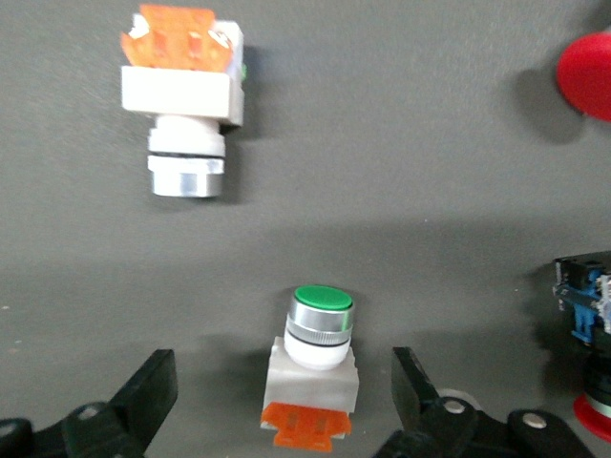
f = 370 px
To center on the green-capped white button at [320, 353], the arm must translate right.
